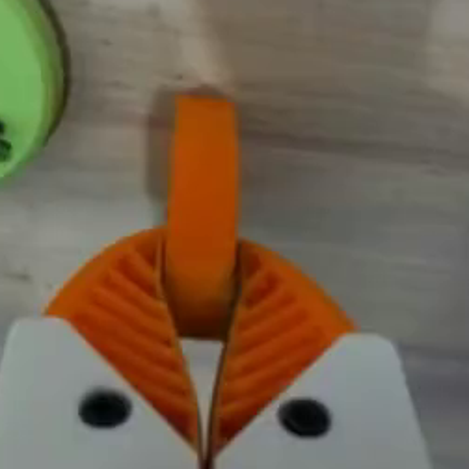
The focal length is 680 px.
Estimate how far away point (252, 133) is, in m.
0.248
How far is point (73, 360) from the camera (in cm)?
15.9
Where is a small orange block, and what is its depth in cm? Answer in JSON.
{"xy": [201, 235], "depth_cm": 19.1}
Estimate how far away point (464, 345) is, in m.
0.291
